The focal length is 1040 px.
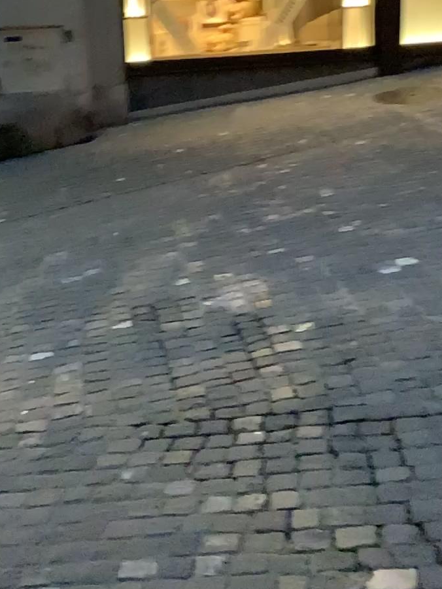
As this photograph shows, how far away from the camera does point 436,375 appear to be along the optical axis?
345 centimetres

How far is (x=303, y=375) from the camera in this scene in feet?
11.9

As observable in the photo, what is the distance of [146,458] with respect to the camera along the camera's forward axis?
10.3ft

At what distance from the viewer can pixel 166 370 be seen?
12.6 feet

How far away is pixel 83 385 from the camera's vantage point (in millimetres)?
3802

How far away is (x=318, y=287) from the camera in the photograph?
4.50 metres

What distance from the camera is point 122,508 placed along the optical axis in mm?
2869

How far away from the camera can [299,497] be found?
2800 millimetres
